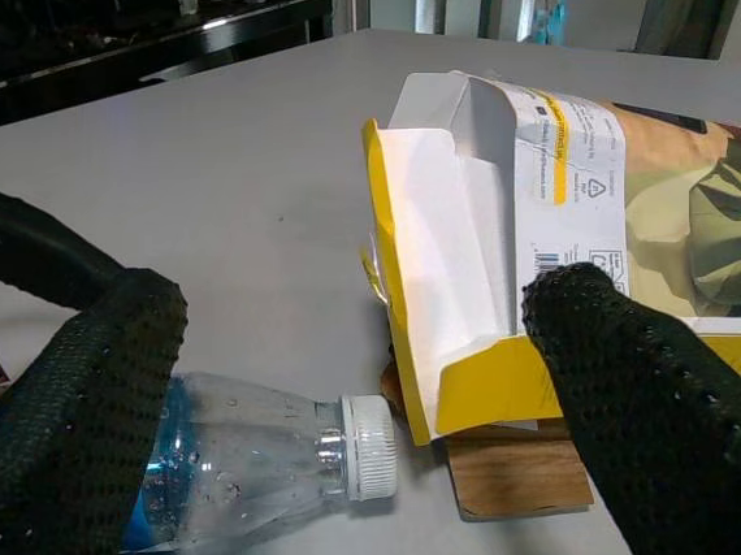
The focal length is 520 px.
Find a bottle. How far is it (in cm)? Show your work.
Position in the image: (251, 460)
Opposite edges: (256, 541), (276, 391)
Span in pixels = sqrt((276 - 256)**2 + (541 - 391)**2) = 151 px
Real span ~ 4.4 cm
Distance from the camera = focal length * real span / span in pixels = 520 * 4.4 / 151 = 15.2 cm
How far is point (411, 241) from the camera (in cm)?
15.3
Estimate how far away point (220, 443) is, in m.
0.141
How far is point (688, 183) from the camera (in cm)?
15.0
